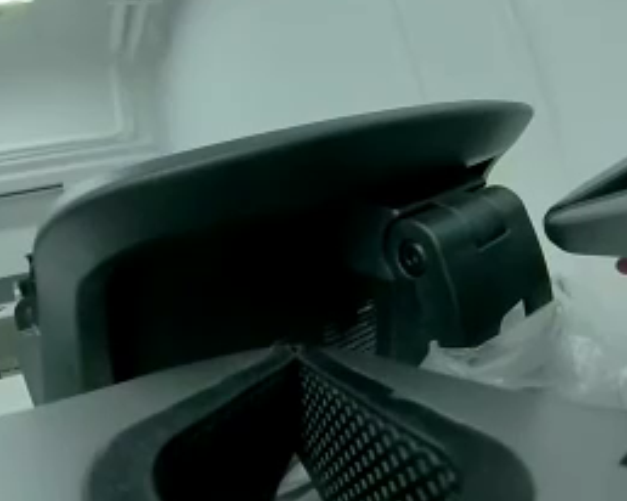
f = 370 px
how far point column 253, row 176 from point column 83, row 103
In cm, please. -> 383.5 cm
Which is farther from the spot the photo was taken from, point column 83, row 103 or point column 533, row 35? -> point column 83, row 103
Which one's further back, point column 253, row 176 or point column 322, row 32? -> point column 322, row 32
